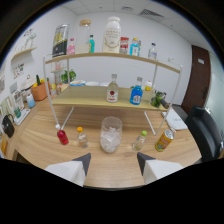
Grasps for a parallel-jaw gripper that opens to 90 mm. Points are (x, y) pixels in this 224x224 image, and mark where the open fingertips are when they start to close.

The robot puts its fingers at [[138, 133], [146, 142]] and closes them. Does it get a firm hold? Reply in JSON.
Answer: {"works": true}

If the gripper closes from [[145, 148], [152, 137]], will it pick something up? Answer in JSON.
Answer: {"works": false, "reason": "misses"}

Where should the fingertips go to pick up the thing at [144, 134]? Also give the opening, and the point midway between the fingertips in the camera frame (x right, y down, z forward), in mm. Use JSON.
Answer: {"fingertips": [[136, 135], [146, 141]], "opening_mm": 44, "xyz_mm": [104, 92, 287]}

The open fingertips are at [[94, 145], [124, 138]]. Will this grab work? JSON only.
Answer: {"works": false, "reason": "slips"}

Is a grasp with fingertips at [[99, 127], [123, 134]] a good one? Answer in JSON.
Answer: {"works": true}

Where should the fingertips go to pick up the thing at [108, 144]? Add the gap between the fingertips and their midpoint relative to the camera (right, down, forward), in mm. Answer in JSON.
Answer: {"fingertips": [[98, 128], [124, 131]], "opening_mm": 83, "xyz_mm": [-1, 56, 272]}

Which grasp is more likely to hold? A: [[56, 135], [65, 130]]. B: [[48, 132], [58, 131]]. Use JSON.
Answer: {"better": "A", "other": "finger_hits_object"}

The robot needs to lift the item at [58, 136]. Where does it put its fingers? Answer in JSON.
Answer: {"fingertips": [[54, 133], [65, 132]]}

